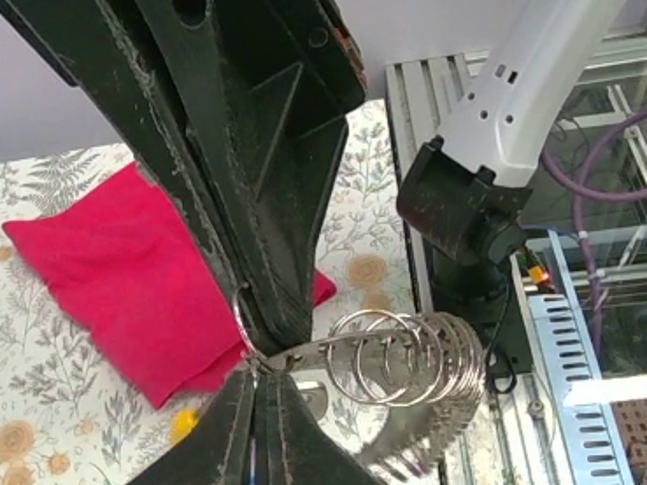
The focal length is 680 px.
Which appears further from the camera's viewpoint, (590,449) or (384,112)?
(384,112)

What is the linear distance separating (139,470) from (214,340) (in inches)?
4.95

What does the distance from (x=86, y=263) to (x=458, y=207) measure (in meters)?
0.371

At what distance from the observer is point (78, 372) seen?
0.614 m

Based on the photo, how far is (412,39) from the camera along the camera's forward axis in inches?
31.66

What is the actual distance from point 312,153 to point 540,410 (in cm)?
40.9

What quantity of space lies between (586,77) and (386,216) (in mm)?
286

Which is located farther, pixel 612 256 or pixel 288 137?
pixel 612 256

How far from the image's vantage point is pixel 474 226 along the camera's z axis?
0.496m

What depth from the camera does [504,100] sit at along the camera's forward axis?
476 millimetres

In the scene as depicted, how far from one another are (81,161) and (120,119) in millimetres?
690

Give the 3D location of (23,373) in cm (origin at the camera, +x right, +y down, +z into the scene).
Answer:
(-28.6, 12.5, 62.1)

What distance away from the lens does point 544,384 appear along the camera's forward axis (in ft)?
1.797

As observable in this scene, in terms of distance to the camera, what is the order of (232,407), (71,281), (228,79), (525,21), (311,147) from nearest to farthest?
(232,407)
(228,79)
(311,147)
(525,21)
(71,281)

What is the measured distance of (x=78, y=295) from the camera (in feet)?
2.124

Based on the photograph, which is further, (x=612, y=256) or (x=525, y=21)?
(x=612, y=256)

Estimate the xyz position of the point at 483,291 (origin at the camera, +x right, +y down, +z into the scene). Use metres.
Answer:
(0.132, 0.042, 0.581)

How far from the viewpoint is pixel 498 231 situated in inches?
19.52

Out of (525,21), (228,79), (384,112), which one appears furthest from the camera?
(384,112)

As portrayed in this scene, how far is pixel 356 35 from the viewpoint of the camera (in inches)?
31.23

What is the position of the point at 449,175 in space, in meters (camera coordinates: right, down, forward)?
(0.089, -0.047, 0.502)

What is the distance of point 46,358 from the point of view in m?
0.629
